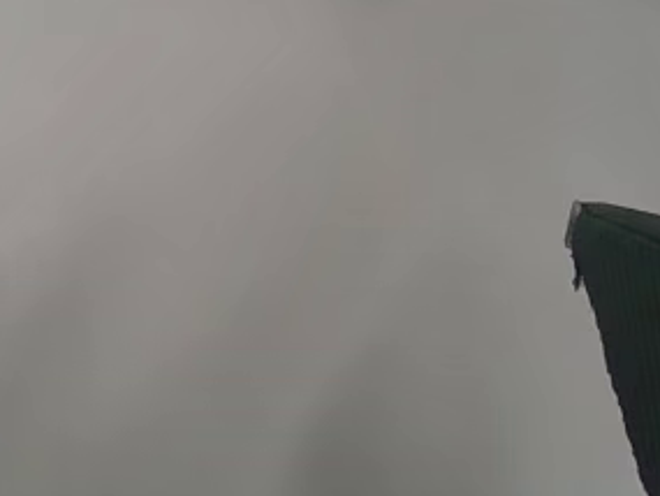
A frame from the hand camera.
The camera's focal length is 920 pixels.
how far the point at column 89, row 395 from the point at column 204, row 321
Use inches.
1.0 inches

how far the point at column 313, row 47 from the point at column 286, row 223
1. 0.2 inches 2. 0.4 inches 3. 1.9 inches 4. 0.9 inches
3

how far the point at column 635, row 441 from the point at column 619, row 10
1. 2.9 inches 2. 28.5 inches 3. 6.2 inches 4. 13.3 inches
3

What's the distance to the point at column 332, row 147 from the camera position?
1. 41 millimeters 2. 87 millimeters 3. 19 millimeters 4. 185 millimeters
4

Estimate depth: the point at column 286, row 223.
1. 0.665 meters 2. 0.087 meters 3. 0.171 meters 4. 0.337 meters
3

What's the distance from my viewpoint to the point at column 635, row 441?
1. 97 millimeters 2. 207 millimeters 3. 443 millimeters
1

